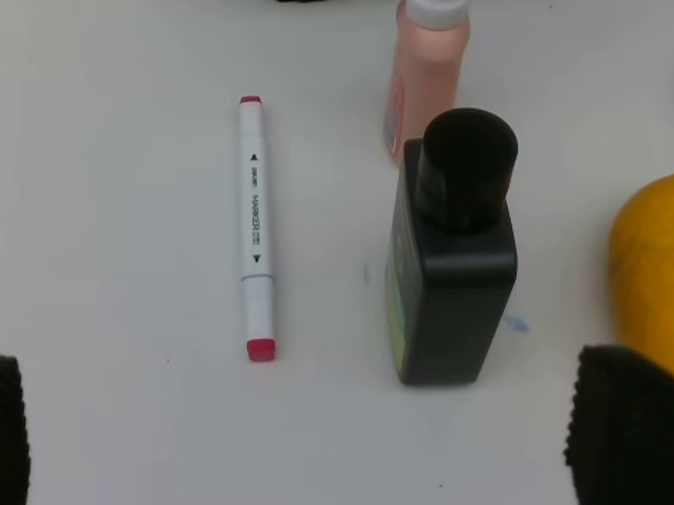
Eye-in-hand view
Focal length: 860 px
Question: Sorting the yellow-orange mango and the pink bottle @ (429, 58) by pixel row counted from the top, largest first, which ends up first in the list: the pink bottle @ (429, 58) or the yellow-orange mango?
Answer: the yellow-orange mango

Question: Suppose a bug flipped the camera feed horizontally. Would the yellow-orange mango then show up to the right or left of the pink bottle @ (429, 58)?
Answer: left

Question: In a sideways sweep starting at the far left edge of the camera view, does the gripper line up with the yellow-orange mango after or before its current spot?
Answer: after

